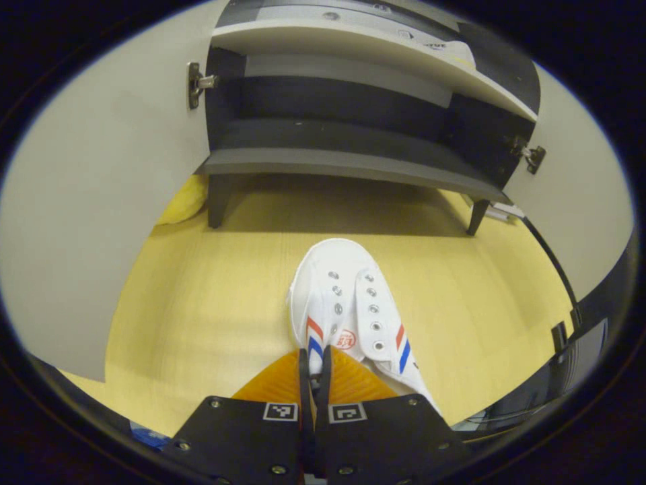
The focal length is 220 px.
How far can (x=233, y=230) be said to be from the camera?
0.29m

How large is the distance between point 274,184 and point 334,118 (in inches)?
8.05

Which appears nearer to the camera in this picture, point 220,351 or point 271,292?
point 220,351

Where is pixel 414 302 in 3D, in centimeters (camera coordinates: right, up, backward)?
(11.5, -8.5, -24.3)

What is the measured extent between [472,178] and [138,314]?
0.53 meters

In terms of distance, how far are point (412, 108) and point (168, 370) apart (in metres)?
0.65

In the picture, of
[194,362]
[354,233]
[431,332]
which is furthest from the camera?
[354,233]

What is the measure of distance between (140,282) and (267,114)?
1.320 feet

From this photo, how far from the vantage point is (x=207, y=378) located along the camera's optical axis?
0.15 m

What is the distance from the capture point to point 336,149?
0.814ft

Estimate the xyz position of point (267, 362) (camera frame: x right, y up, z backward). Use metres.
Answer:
(-0.052, -0.130, -0.170)

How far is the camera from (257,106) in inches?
12.94

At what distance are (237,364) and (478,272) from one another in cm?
37.7

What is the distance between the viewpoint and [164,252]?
241 millimetres

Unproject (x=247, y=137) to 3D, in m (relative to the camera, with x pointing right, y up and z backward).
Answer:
(-0.105, 0.168, -0.255)

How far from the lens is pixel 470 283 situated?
275 mm

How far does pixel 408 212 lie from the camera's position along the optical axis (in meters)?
0.37

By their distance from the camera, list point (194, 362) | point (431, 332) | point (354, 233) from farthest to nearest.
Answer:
point (354, 233) → point (431, 332) → point (194, 362)

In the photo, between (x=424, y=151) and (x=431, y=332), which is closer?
(x=431, y=332)

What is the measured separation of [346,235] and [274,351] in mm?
202

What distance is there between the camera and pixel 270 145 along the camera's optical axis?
0.786ft

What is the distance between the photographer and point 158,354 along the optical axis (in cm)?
14.7

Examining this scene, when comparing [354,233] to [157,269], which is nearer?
[157,269]
